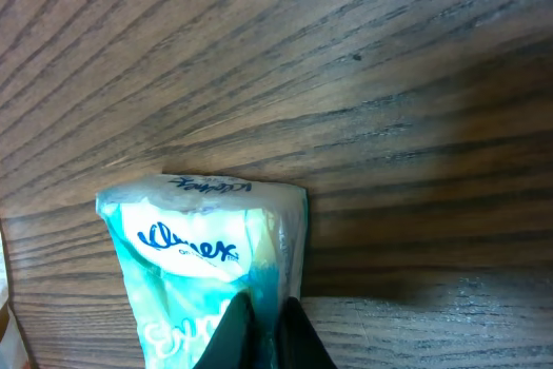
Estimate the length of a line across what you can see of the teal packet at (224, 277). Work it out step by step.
True size ≈ 5.2 cm
Edges: (123, 277), (300, 277)
Size in the image = 300 - 123 = 177 px
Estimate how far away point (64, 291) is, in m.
0.16
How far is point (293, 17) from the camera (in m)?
0.08
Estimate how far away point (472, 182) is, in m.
0.08
